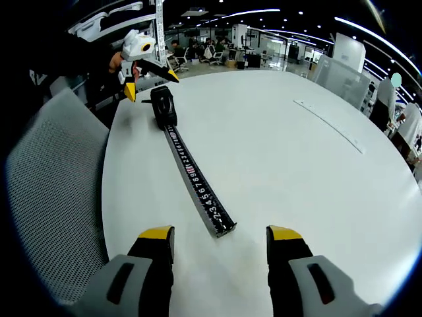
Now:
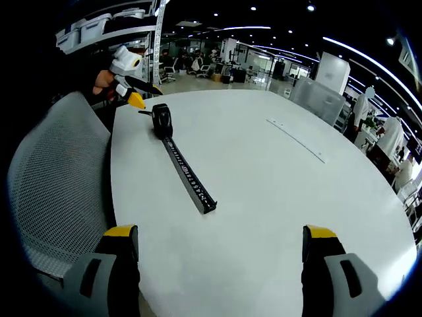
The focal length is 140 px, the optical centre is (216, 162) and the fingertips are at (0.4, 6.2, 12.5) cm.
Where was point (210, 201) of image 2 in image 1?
[226, 221]
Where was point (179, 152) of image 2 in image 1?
[184, 146]
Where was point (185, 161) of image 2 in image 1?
[191, 158]
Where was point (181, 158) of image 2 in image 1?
[186, 154]
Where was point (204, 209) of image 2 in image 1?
[217, 232]
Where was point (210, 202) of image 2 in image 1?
[227, 222]
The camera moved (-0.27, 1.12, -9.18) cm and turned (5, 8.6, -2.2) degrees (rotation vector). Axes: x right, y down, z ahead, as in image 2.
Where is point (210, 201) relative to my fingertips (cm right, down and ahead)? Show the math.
Same point in image 1: (226, 221)
Lens distortion: small
Without the rotation = (226, 221) rotated by (-5, -8.6, 2.2) degrees = (202, 236)
Shift in y = 236 - 201 = 35 px
Pixels from centre = 236 - 162 = 74 px
Depth = (focal length * move down - pixels from centre * move ahead) / shift = (140 * 1.12 - 74 * (-9.18)) / 35 = (156.8 - (-679.32)) / 35 = 836.12 / 35 = 23.9 cm
Right of the camera ~ -1.2 cm
Down from the camera ~ 6.9 cm
Offset = (right, down, depth) - fingertips = (-1.2, 6.9, 23.9) - (0.4, 6.2, 12.5) = (-1.6, 0.7, 11.4) cm
Between the fingers? no
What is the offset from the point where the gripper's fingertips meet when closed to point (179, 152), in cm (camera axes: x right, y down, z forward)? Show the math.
Same point in image 1: (184, 146)
Lens distortion: small
Without the rotation = (184, 146) rotated by (-5, -8.6, 2.2) degrees = (162, 156)
Shift in x = 162 - 179 = -17 px
Pixels from centre = 162 - 216 = -54 px
Depth = (focal length * move right - pixels from centre * move ahead) / shift = (140 * (-0.27) - (-54) * (-9.18)) / (-17) = (-37.8 - 495.72) / (-17) = -533.52 / (-17) = 31.4 cm
Right of the camera ~ -8.5 cm
Down from the camera ~ -2.1 cm
Offset = (right, down, depth) - fingertips = (-8.5, -2.1, 31.4) - (0.4, 6.2, 12.5) = (-8.9, -8.3, 18.9) cm
Between the fingers? no
